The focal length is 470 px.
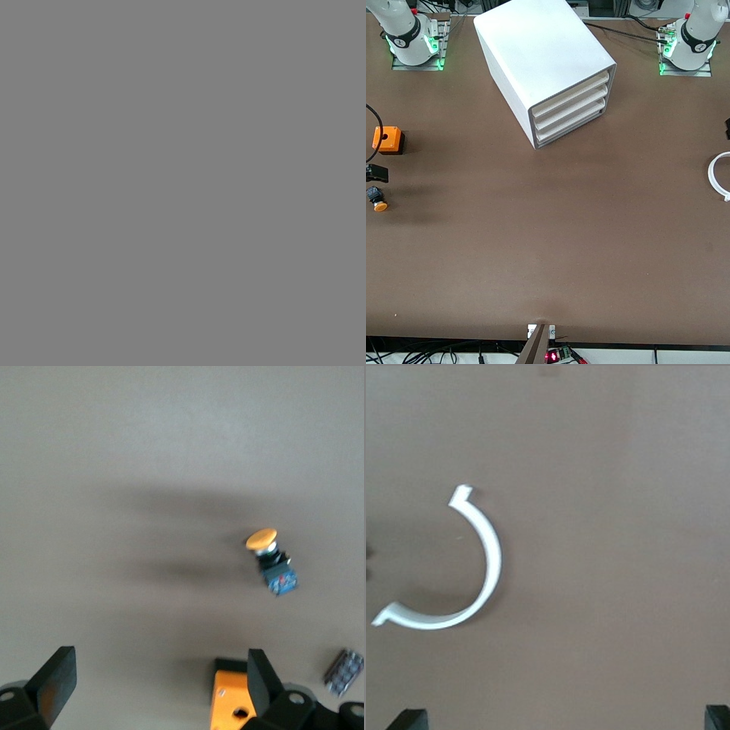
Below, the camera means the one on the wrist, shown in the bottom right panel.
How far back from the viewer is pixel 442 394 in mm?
536

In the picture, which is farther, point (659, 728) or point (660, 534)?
point (659, 728)

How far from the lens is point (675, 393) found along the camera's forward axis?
20.05 inches

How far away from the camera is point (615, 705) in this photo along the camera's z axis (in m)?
0.58

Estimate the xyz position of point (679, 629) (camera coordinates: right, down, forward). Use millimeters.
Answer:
(161, 100, 558)

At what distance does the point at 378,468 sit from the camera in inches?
21.99

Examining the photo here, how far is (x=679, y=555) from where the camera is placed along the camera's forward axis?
54.2 centimetres

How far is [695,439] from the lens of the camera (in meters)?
0.52

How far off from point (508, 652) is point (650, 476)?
0.894 ft

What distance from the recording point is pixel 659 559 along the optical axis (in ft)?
1.79

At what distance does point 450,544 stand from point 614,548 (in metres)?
0.19

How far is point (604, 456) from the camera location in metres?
0.53

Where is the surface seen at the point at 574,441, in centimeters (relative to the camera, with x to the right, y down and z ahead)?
(3.1, -12.1, 53.0)

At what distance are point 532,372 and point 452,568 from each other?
244 millimetres

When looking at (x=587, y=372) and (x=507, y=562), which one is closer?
(x=587, y=372)

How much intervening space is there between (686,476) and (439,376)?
0.30 metres

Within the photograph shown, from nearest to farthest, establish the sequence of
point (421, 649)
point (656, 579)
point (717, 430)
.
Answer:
point (717, 430) < point (656, 579) < point (421, 649)

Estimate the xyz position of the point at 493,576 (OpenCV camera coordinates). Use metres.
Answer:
(-0.062, 0.034, 0.561)

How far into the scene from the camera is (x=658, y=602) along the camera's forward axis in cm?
55.5

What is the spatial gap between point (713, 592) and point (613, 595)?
0.396 ft

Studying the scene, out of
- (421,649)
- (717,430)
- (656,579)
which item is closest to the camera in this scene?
(717,430)

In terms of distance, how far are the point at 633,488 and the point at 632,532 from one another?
5.1 cm

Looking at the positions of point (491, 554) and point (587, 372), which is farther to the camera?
point (491, 554)
